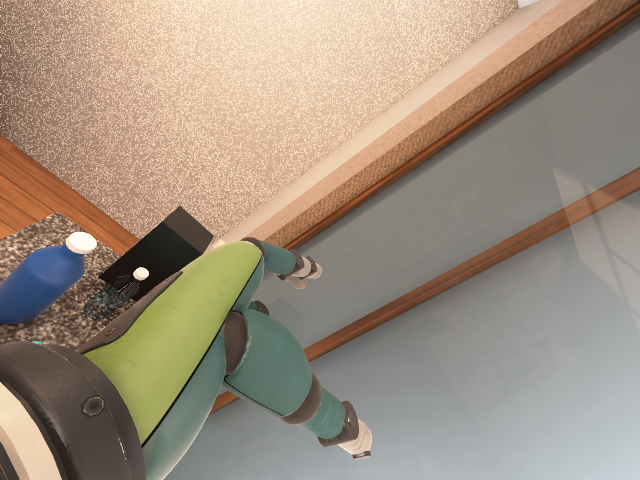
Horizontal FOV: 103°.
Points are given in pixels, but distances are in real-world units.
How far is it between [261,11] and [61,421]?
6.300 feet

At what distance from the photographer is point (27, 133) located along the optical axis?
1.663m

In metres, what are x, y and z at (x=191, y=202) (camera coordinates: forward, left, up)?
(1.954, 0.980, 0.286)

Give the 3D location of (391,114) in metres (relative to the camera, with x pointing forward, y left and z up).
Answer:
(1.569, -0.438, 0.769)

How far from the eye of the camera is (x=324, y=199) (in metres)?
0.918

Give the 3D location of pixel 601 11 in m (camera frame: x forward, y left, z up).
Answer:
(0.693, -0.761, 0.618)

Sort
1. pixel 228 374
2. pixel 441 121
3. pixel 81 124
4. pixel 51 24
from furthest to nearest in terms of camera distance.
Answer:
pixel 81 124, pixel 51 24, pixel 441 121, pixel 228 374

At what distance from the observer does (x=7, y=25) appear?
55.06 inches

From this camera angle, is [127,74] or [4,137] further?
[4,137]

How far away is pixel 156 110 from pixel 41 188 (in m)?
0.922

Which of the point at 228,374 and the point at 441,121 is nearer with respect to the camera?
the point at 228,374

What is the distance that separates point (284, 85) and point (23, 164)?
177.5 centimetres

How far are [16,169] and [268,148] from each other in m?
1.579

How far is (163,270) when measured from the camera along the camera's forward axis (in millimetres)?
889

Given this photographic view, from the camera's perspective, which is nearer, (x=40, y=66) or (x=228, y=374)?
(x=228, y=374)

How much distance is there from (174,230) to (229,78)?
1.226 metres

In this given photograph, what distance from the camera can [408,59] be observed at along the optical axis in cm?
157.5

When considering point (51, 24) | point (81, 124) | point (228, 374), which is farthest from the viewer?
point (81, 124)

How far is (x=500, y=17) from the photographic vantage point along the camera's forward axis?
149.7cm

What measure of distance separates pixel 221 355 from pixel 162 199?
220.6 cm

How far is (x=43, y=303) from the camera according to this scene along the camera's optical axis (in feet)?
2.091

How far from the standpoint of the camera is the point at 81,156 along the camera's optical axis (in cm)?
174.9

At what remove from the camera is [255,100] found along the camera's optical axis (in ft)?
5.380
